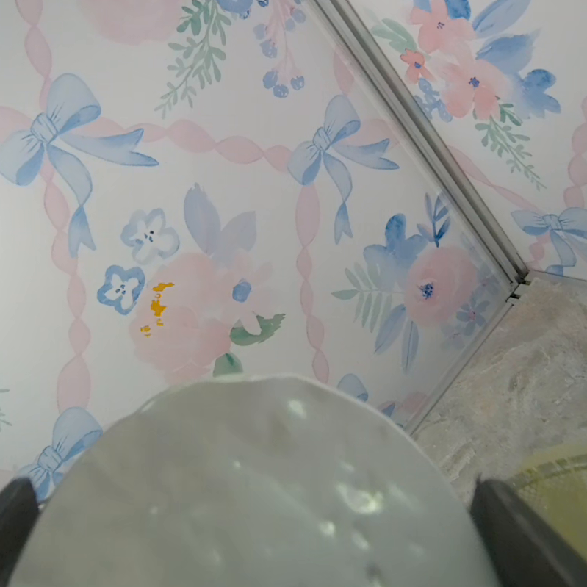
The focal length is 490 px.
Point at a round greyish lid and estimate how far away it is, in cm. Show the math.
Location: (291, 561)
Endpoints: (38, 521), (471, 521)
Apparent span = 471 - 38 = 433 px
Actual span ≈ 6.8 cm
Distance from the camera = focal length · actual span / apparent span = 490 · 6.8 / 433 = 7.7 cm
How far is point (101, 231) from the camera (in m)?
0.62
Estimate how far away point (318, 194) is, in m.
0.74
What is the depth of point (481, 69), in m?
0.61
